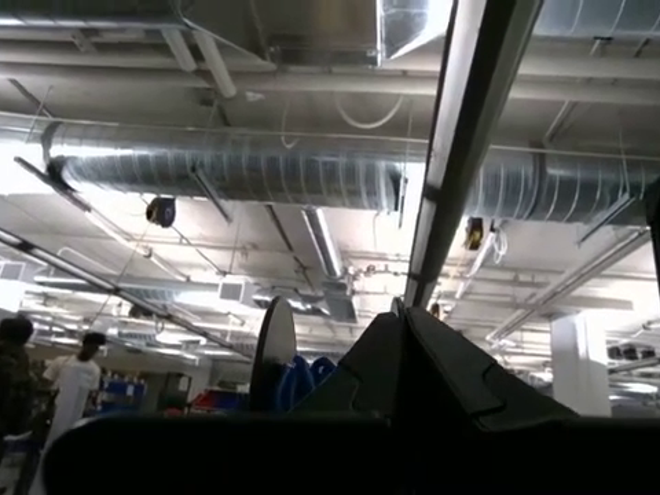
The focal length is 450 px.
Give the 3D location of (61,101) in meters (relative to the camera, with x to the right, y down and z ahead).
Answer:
(-1.725, -0.943, 2.987)

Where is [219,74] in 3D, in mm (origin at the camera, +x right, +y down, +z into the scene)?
(-555, -872, 2298)

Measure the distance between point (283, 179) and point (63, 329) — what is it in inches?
161.78

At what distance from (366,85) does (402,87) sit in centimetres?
18.3

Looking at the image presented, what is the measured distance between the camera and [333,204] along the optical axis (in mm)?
2875

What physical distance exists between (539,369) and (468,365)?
6253mm

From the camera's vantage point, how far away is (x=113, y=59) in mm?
2398

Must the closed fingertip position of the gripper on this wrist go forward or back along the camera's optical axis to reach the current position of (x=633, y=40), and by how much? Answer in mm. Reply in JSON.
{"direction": "forward", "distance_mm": 1778}

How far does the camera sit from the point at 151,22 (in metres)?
1.584

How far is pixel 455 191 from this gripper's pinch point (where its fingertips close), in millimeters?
1833

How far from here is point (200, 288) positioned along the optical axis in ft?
17.422

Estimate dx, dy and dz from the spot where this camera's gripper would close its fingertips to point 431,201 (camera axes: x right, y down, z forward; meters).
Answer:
(0.444, -0.229, 1.893)

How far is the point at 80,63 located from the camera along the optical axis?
2.447m

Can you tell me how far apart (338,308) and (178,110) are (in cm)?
307.1

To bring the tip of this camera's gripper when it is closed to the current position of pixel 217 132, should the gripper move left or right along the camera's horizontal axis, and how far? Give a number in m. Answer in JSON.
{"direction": "left", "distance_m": 0.696}

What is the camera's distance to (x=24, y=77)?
2.685 metres

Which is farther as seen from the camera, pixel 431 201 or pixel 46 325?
pixel 46 325

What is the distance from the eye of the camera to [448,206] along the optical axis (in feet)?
6.547

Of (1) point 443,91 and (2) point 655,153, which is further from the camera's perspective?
(2) point 655,153

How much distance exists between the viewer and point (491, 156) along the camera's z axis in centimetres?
257.8

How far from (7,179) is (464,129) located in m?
3.159

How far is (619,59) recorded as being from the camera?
1.937 m

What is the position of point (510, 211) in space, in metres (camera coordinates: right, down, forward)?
(1.119, -0.225, 2.674)

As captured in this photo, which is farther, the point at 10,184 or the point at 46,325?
the point at 46,325

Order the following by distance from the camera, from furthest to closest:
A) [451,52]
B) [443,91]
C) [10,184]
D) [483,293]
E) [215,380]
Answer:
1. [215,380]
2. [483,293]
3. [10,184]
4. [443,91]
5. [451,52]

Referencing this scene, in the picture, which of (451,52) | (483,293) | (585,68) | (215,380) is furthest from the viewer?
(215,380)

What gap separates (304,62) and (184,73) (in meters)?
1.100
